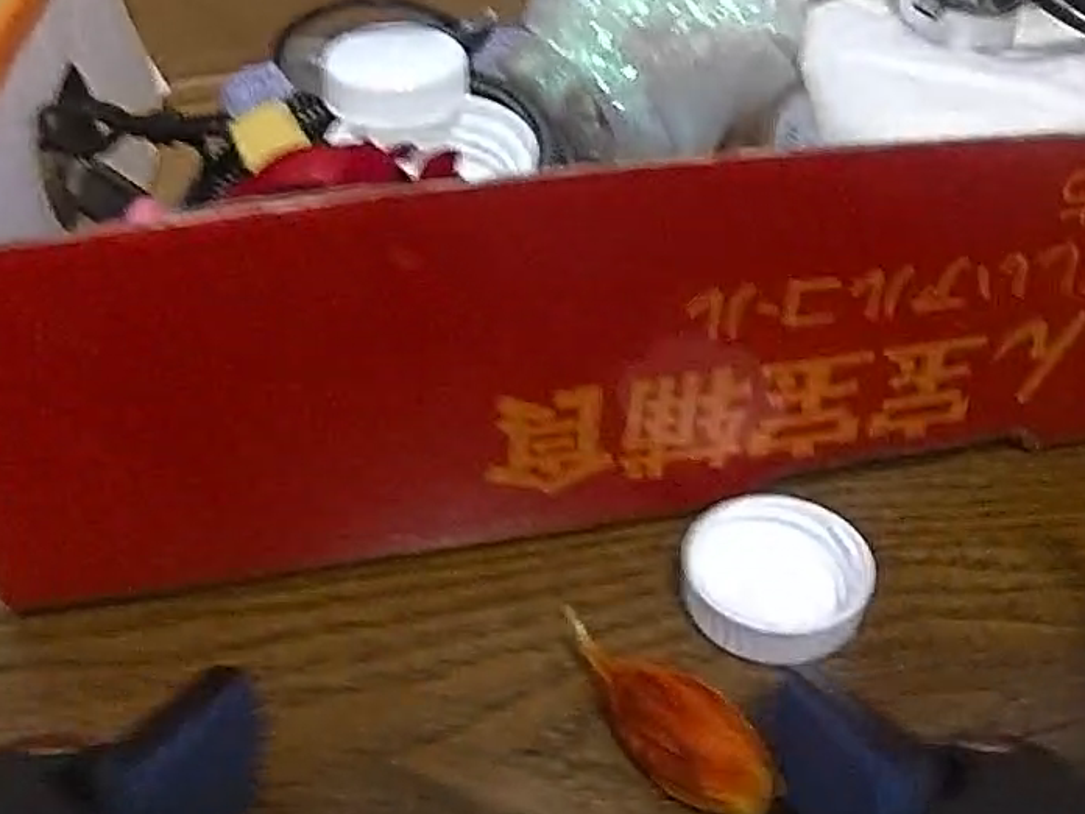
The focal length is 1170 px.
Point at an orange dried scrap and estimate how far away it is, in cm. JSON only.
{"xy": [694, 747], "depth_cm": 15.0}
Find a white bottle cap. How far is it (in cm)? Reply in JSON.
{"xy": [772, 571], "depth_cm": 17.8}
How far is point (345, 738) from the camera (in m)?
0.17
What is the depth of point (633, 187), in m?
0.15
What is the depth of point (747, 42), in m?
0.23
